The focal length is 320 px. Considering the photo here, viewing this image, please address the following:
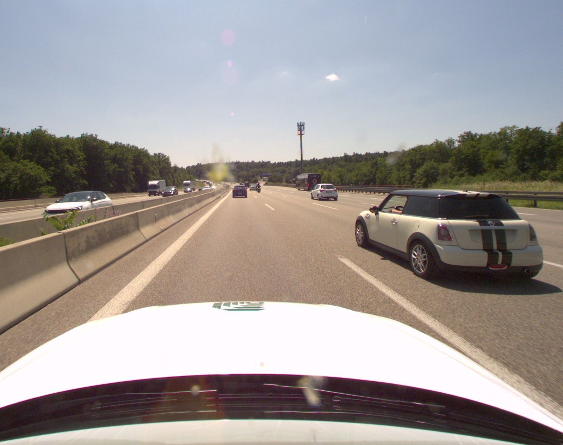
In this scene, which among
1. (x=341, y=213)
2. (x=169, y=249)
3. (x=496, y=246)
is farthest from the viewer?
(x=341, y=213)

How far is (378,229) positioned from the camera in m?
6.99

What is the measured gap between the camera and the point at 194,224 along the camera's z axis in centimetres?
1164

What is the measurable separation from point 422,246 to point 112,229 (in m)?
5.83

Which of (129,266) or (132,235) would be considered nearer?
(129,266)

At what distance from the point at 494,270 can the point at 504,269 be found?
0.09 meters

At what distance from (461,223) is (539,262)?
0.88m

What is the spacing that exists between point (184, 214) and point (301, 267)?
938cm

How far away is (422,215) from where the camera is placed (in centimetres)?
588

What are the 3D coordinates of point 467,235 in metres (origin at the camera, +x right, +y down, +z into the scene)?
(2.33, 0.14, 4.55)

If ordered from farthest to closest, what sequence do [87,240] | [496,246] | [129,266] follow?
[129,266], [87,240], [496,246]

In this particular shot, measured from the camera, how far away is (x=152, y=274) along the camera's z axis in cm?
526

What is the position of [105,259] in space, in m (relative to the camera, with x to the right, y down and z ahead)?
(-3.26, 0.69, 5.56)

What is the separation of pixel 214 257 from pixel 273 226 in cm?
503

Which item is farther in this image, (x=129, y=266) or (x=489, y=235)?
(x=129, y=266)

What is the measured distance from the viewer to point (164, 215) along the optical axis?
10.7 m

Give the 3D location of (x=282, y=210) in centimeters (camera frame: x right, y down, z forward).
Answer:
(-5, -70, 1818)

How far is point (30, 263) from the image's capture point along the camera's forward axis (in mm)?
3698

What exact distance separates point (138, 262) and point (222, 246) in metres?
2.14

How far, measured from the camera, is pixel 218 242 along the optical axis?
8217 millimetres

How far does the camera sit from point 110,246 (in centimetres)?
607

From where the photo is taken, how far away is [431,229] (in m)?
5.25

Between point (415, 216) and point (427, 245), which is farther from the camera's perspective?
point (415, 216)
